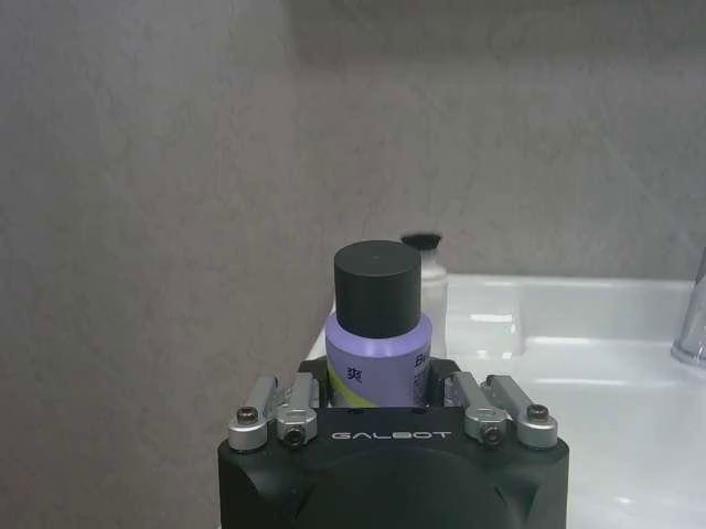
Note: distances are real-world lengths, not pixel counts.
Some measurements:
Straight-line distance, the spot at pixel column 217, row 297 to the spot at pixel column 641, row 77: 559 mm.
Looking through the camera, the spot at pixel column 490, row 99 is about 483 mm away.
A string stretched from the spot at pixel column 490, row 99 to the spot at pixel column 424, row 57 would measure 87 mm.
